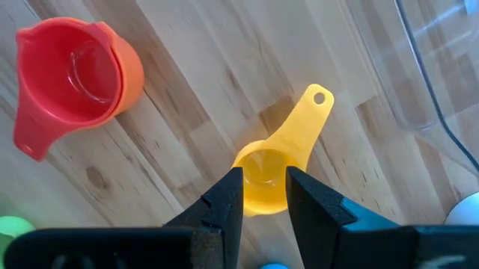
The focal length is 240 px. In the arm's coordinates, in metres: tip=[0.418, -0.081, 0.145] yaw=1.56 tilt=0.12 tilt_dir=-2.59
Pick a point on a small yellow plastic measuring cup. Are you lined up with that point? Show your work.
Small yellow plastic measuring cup: at (262, 156)
Where the gripper would land: (263, 115)
Error right in the picture ≈ 0.000 m
Error up in the picture ≈ -0.045 m
Picture right, in the arm's axes = (cos(yaw), sin(yaw)) = (cos(1.56), sin(1.56)) = (0.011, 1.000)
Picture up, in the arm's axes = (-sin(yaw), cos(yaw)) = (-1.000, 0.011)
Move = error right · picture right + error up · picture up = 0.000 · (0.011, 1.000) + (-0.045) · (-1.000, 0.011) = (0.045, 0.000) m
Goal = tip + move = (0.418, -0.081) + (0.045, 0.000) = (0.463, -0.081) m
Distance to move = √(0.045² + 0.000²) = 0.045 m
Lined up (within 0.02 m)? 0.045 ≥ 0.02, so no
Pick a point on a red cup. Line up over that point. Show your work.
Red cup: at (78, 64)
Where the gripper would land: (263, 115)
Error right in the picture ≈ -0.178 m
Error up in the picture ≈ 0.051 m
Picture right, in the arm's axes = (cos(yaw), sin(yaw)) = (cos(1.56), sin(1.56)) = (0.011, 1.000)
Picture up, in the arm's axes = (-sin(yaw), cos(yaw)) = (-1.000, 0.011)
Move = error right · picture right + error up · picture up = -0.178 · (0.011, 1.000) + 0.051 · (-1.000, 0.011) = (-0.053, -0.177) m
Goal = tip + move = (0.418, -0.081) + (-0.053, -0.177) = (0.365, -0.258) m
Distance to move = √((-0.053)² + (-0.177)²) = 0.185 m
Lined up before moving (within 0.02 m)? 0.185 ≥ 0.02, so no
